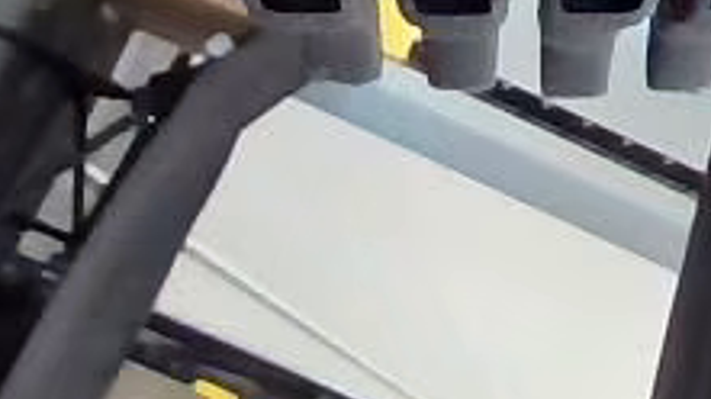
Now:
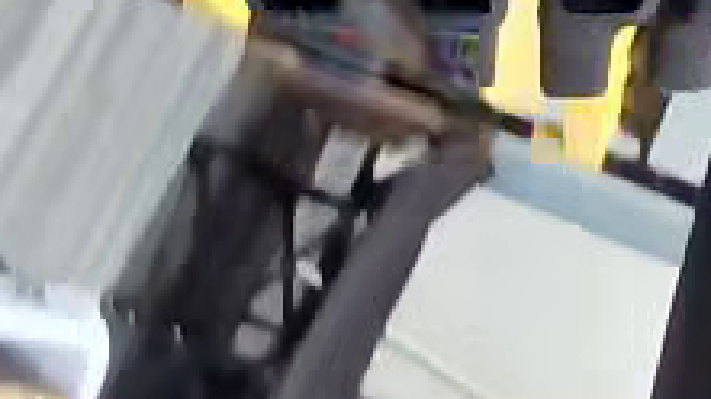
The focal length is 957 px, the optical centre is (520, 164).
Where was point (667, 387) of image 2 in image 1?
on the gripper
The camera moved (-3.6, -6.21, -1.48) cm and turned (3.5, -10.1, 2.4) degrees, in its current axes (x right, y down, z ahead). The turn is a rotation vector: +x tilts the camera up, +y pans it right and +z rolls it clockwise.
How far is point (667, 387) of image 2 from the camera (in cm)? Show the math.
In image 1: it moves with the camera, so can't triangulate
Depth by eye ≈ 6.6 cm
